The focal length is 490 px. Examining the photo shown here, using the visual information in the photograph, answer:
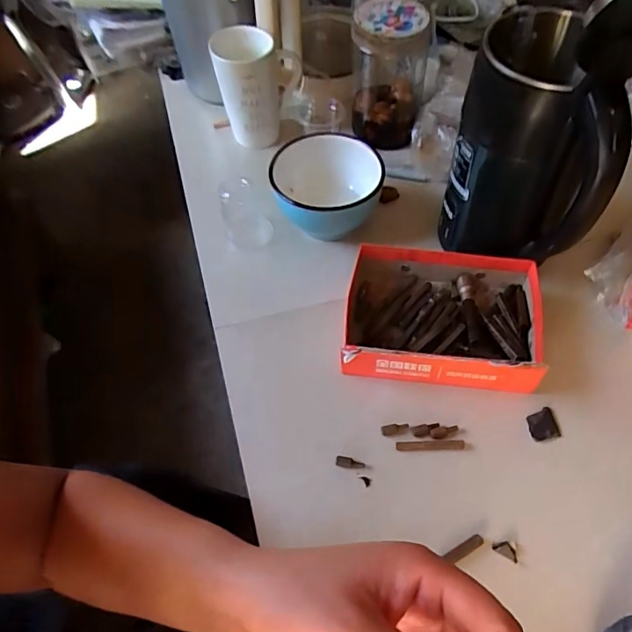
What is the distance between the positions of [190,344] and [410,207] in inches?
25.56

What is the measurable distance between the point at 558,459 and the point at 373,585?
14.08 inches

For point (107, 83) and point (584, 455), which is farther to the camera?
point (107, 83)

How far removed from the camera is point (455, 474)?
45.8cm

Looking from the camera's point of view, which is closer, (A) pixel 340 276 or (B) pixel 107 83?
(A) pixel 340 276

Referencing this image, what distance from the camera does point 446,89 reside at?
0.762 meters

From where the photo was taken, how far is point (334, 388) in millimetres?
547

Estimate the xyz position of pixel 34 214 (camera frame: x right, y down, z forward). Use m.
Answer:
(-0.644, -0.216, 1.267)

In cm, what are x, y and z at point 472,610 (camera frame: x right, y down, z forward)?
(6.3, 11.8, 17.3)

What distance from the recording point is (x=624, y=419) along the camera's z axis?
47.8 centimetres

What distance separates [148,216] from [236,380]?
2.959 feet

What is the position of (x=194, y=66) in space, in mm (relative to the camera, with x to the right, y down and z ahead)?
(-173, -359, 828)

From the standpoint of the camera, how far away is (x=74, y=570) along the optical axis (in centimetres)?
29.6

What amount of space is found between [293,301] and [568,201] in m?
0.316

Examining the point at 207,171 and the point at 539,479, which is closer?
the point at 539,479

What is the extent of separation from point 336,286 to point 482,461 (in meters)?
0.269

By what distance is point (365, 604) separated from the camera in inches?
6.97

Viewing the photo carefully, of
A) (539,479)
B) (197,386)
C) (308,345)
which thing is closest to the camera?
(539,479)

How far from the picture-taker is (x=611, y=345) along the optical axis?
1.709 ft

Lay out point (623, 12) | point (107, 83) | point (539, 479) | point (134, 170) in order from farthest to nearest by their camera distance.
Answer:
point (107, 83), point (134, 170), point (539, 479), point (623, 12)

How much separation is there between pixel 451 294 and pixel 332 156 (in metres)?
0.241

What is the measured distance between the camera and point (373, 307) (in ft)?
1.956

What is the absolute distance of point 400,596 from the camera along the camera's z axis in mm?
183
